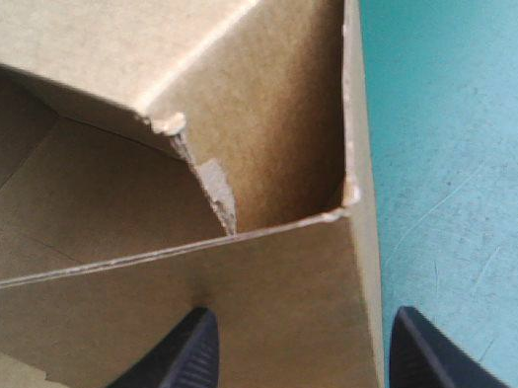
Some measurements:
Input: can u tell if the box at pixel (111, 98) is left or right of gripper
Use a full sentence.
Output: To line up with the box at pixel (111, 98), the gripper must shift left.
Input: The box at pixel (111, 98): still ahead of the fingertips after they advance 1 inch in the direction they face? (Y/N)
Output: N
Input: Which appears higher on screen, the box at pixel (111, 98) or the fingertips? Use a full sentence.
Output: The box at pixel (111, 98) is higher in the image.
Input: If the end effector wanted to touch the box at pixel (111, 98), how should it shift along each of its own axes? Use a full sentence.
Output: Using the gripper's own axes, the move from the fingertips to the box at pixel (111, 98) is 4.4 cm left, 5.8 cm up and 1.3 cm forward.
